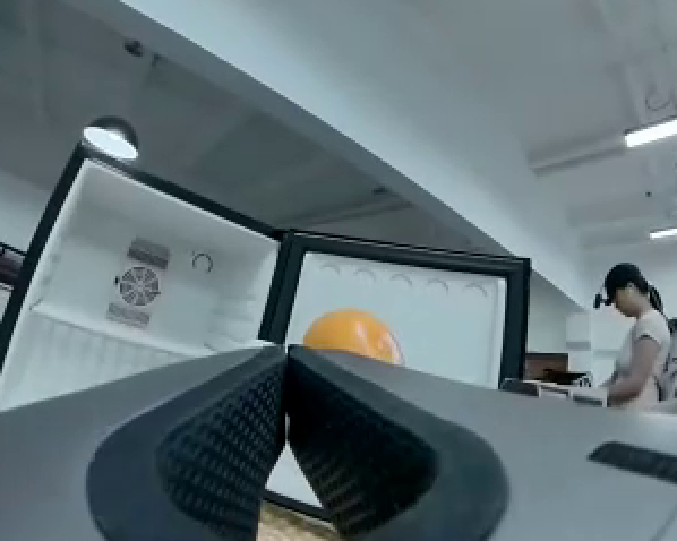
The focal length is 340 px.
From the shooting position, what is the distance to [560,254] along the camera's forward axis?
4438 mm

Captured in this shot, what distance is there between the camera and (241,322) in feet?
2.173

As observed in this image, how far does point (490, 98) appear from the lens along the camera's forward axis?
297.7 centimetres

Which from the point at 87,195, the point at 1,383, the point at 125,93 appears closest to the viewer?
the point at 1,383

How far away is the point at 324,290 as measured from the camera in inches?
23.82

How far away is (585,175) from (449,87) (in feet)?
7.378

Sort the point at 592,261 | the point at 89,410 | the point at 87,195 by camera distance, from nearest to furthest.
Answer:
the point at 89,410 → the point at 87,195 → the point at 592,261

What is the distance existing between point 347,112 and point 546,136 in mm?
2682

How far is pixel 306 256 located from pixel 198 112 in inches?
116.15

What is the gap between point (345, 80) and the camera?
189.5 cm

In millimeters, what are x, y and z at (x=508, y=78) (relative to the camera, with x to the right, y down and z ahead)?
(1639, -1664, 2700)

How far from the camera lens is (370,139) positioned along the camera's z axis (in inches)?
78.97

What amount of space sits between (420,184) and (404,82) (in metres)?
0.798

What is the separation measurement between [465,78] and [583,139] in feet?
5.176

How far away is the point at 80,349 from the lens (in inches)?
23.23

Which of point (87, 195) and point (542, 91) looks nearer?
point (87, 195)

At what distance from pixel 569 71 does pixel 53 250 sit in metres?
3.645

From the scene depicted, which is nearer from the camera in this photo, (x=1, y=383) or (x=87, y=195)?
(x=1, y=383)

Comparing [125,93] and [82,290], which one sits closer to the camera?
[82,290]

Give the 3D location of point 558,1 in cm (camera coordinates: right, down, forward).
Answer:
(180.0, -189.5, 189.9)

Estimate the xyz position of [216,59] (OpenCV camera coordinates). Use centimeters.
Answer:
(-56.8, -98.1, 132.4)

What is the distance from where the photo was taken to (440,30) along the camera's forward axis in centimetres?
238.1

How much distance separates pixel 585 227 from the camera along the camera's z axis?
4.765m
